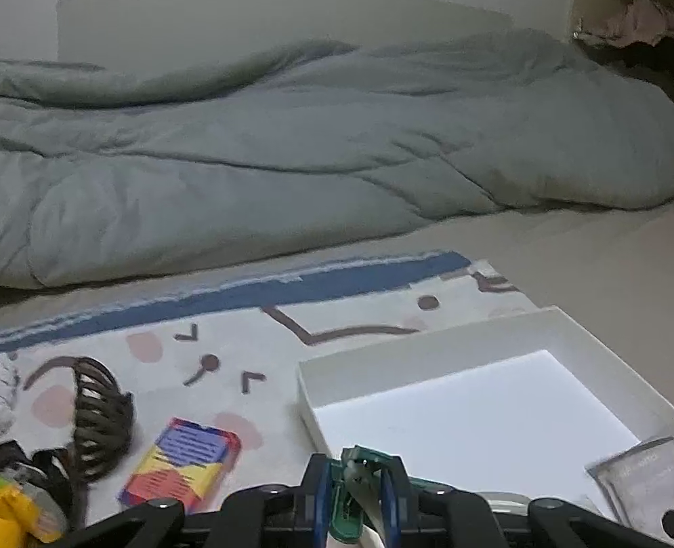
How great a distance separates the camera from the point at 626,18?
1155 millimetres

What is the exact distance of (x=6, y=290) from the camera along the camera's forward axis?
60.7 centimetres

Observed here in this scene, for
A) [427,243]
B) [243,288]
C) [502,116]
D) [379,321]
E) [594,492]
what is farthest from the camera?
[502,116]

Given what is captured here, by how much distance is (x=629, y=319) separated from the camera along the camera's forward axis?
0.571 metres

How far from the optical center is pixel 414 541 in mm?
89

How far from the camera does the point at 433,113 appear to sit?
82.2 centimetres

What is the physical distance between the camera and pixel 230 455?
0.354 m

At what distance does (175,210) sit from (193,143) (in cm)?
12.0

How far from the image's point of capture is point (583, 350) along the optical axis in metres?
0.438

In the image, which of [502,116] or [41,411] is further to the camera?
[502,116]

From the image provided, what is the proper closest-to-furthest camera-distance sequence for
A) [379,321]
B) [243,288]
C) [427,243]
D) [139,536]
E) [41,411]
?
[139,536], [41,411], [379,321], [243,288], [427,243]

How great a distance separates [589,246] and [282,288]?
0.520m

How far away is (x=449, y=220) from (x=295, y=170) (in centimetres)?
27.3

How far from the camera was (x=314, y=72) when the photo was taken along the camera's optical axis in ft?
3.190

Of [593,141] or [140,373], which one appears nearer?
[140,373]

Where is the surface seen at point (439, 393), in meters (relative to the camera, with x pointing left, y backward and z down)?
(-0.091, -0.429, 0.104)

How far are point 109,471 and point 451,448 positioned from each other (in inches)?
10.58

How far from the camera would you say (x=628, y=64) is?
1.173 meters

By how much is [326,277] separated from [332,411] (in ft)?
0.742

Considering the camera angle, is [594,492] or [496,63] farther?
[496,63]

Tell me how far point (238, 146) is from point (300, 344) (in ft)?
1.145

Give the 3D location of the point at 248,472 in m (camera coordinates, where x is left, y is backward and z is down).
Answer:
(0.067, -0.353, 0.146)

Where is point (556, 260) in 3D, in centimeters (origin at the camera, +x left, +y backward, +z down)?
(-32.8, -71.2, -2.8)
